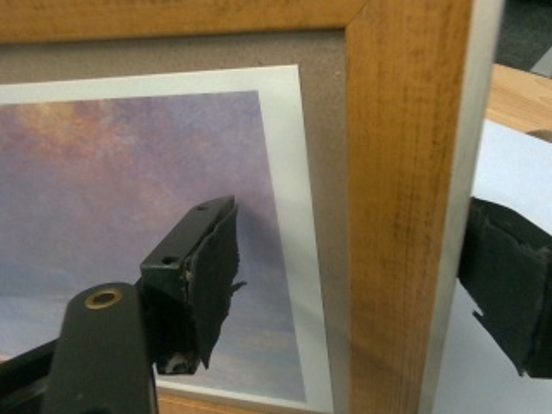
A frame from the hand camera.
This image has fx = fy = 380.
### At what distance from the camera does point (388, 202) appear?
6.9 cm

### From this vantage point, how far off is point (378, 225)?
7.2 cm

### How far off is point (188, 71) from whoever took this picture?
7.8 cm

